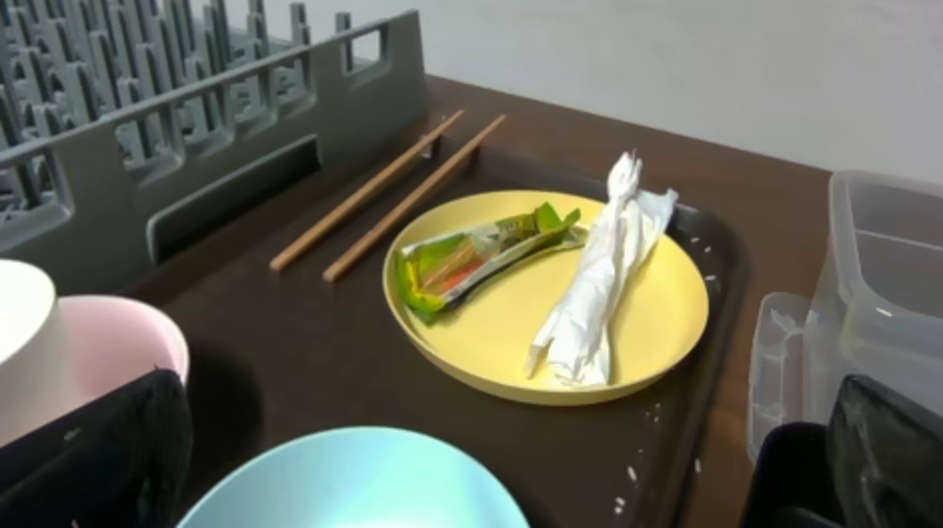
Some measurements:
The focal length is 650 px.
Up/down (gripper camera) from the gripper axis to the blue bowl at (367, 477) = down
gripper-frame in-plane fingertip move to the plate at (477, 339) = 1.4 cm left; 14.4 cm down
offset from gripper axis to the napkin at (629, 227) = 7.9 cm right; 11.8 cm down
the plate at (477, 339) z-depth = 34.8 cm
